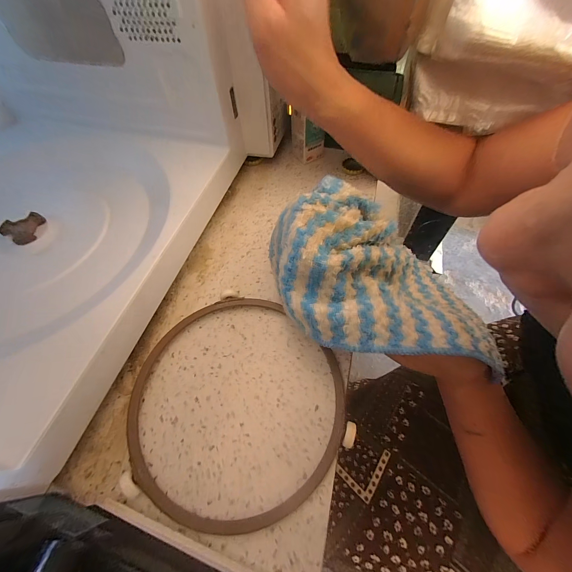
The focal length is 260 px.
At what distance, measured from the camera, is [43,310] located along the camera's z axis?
206 millimetres

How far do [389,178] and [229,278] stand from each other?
8.72 inches

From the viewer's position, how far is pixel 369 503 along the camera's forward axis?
353mm

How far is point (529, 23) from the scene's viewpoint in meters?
0.202

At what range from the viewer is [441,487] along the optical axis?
13.66 inches

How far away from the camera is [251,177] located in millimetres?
340

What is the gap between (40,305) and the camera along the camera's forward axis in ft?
0.685

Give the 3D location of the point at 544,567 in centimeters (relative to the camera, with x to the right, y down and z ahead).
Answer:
(22.2, 24.2, 22.7)

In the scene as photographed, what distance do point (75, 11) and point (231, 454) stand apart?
1.206 feet

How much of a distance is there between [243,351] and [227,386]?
1.15 inches

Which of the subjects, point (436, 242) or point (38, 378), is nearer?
point (38, 378)

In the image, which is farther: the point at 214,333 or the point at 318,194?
the point at 214,333

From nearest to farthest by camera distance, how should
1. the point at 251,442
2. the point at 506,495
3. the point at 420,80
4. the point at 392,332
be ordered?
the point at 392,332, the point at 251,442, the point at 506,495, the point at 420,80

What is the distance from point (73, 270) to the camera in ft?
0.747

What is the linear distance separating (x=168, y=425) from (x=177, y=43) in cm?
30.2

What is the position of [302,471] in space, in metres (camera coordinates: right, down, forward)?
(0.011, 0.122, 0.175)

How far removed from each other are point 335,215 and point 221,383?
151mm

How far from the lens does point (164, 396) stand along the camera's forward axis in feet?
0.667

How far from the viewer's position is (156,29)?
0.211 meters

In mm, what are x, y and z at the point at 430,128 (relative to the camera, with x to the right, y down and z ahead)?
(161, -175, 294)

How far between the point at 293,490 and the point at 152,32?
0.357 meters

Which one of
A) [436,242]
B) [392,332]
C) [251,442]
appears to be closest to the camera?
[392,332]

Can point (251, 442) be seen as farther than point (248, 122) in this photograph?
No
